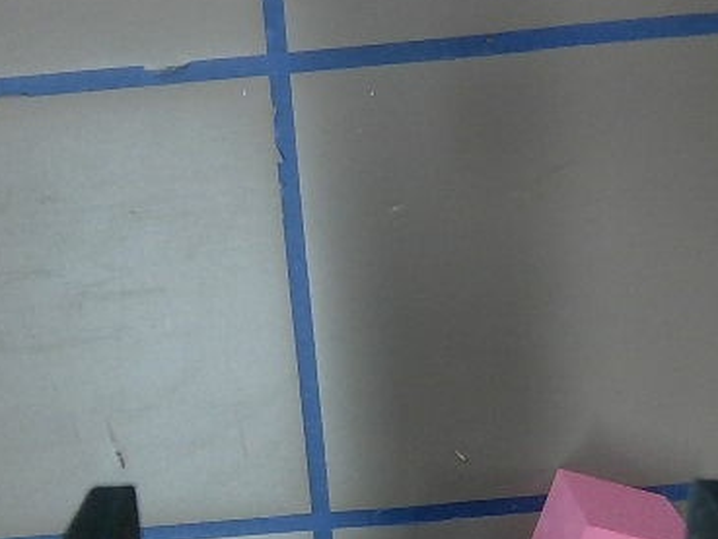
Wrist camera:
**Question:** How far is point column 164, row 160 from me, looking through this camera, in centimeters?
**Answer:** 43.7 cm, roughly.

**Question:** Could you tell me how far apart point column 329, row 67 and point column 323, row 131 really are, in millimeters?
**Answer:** Just about 30 mm.

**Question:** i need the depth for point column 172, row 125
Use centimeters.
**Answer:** Around 43.3 cm.

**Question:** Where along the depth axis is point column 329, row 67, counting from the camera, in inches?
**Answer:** I'd estimate 16.9 in.

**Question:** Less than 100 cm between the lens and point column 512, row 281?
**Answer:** yes

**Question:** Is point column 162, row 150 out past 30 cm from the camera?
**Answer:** yes

